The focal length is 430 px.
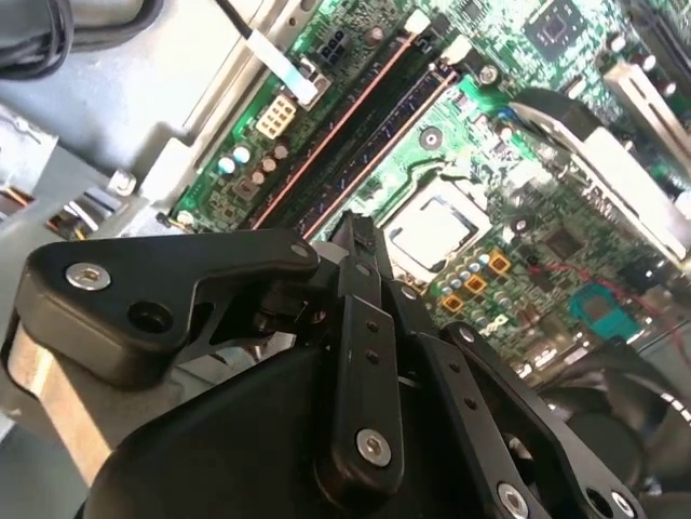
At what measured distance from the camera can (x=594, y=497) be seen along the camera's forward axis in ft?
0.262

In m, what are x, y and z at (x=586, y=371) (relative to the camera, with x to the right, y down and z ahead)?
(0.130, 0.061, 0.228)

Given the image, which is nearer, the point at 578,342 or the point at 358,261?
the point at 358,261

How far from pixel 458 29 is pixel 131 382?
19.6 centimetres

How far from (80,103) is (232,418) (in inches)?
8.85

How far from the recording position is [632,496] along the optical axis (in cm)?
8.3

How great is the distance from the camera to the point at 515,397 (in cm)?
10.0

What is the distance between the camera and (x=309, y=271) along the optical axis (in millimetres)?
109

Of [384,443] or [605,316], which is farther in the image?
[605,316]

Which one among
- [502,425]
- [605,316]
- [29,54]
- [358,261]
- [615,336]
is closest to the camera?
[502,425]

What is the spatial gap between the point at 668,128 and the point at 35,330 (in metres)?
0.260

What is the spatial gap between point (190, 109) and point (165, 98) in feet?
0.044

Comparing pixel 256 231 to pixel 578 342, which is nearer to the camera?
pixel 256 231

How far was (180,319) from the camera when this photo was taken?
71mm

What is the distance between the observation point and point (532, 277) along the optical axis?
0.865 ft

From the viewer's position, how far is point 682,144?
0.692ft

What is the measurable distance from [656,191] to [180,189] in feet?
0.736

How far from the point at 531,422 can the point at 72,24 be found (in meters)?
0.230

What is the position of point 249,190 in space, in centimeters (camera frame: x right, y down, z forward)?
(-4.9, -3.5, 22.3)

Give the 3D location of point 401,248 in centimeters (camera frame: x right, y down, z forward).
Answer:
(3.3, -0.6, 24.6)

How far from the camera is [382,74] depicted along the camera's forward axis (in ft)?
0.572

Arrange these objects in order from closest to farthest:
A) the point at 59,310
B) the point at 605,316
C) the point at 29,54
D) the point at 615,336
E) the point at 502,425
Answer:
the point at 59,310, the point at 502,425, the point at 29,54, the point at 615,336, the point at 605,316

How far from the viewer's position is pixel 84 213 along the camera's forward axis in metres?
0.218
